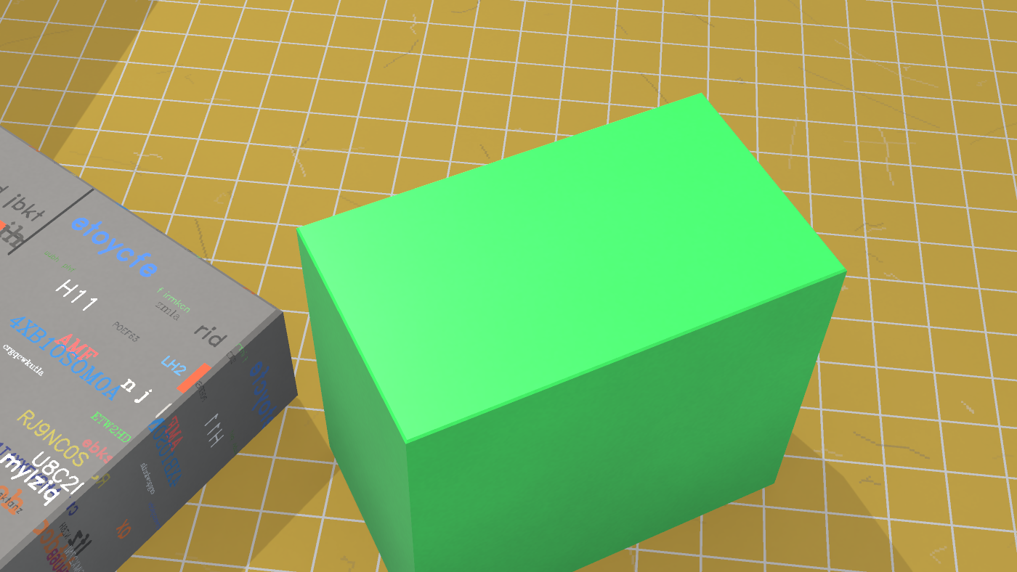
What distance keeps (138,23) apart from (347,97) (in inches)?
2.21

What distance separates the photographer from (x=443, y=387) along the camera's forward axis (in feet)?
0.597

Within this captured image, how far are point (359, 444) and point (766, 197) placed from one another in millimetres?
74

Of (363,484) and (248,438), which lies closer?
(363,484)

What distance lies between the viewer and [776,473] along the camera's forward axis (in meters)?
0.241

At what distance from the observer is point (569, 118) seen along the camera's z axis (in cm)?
30.1

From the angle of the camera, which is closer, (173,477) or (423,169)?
(173,477)

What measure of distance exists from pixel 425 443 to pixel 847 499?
9.8 cm

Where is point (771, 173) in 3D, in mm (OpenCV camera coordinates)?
(57, -24, 292)

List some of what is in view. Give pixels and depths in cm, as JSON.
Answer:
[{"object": "block", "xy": [566, 344], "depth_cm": 18.7}]

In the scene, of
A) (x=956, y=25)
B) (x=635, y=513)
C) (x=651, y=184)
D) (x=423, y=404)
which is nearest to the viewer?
(x=423, y=404)

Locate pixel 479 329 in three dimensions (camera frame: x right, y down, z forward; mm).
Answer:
(-4, 6, 188)

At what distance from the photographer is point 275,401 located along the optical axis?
0.247m

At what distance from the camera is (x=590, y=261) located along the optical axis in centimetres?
19.6

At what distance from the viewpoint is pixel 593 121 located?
0.301 metres

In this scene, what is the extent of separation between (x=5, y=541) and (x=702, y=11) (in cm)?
20.2

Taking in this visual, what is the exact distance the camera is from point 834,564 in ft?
0.769

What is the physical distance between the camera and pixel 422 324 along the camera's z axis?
188 mm
